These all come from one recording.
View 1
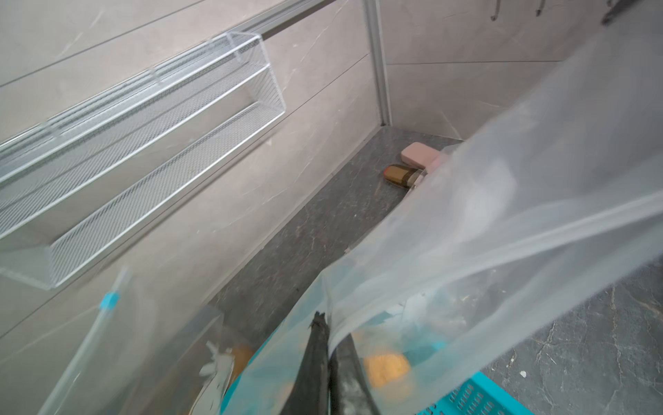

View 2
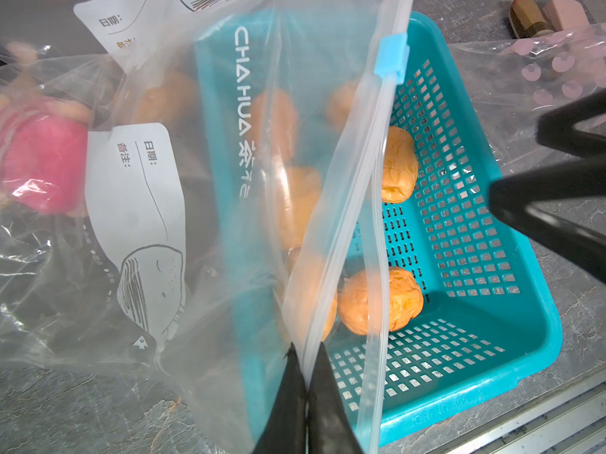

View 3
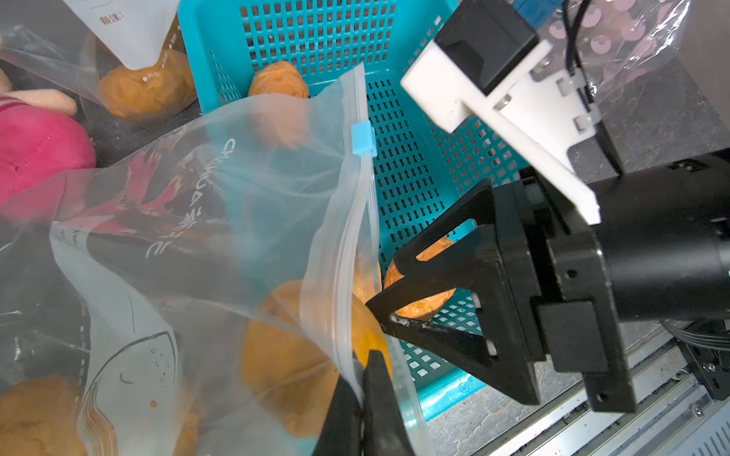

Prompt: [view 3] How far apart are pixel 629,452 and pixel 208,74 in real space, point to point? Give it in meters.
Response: 0.520 m

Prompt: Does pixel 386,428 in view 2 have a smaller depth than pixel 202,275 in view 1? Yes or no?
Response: Yes

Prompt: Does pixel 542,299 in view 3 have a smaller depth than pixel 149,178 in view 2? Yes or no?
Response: Yes

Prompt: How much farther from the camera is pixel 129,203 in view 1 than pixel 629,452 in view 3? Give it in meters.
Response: 0.071 m

